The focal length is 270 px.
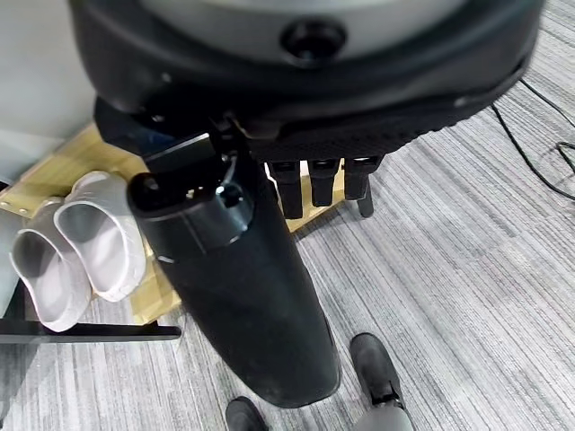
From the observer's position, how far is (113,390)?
25.27 inches

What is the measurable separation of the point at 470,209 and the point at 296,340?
588 millimetres

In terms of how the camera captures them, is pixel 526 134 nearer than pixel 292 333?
No

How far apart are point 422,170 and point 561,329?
1.193 ft

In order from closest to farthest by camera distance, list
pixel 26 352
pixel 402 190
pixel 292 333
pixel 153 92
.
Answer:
pixel 153 92, pixel 292 333, pixel 402 190, pixel 26 352

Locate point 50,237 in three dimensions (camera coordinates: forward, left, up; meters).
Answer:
(0.391, 0.338, -0.019)

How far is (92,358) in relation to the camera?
0.687 metres

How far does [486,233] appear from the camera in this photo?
0.514m

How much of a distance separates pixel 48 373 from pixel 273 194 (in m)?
0.986

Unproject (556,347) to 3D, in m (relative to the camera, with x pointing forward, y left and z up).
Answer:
(0.436, -0.442, -0.201)

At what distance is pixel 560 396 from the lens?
41.6 centimetres

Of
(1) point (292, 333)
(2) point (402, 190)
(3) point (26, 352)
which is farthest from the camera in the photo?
(3) point (26, 352)

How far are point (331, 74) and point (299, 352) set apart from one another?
6.6 centimetres

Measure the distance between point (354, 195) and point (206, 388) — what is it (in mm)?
601

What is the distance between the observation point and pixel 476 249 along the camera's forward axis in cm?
51.3

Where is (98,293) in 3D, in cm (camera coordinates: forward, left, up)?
(35.7, 24.6, -9.0)

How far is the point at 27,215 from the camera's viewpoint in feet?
1.602

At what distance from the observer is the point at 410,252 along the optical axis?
54.4 cm

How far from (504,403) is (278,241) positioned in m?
0.589

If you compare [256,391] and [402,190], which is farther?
[402,190]

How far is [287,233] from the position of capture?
70mm

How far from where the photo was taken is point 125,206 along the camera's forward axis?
0.403 meters
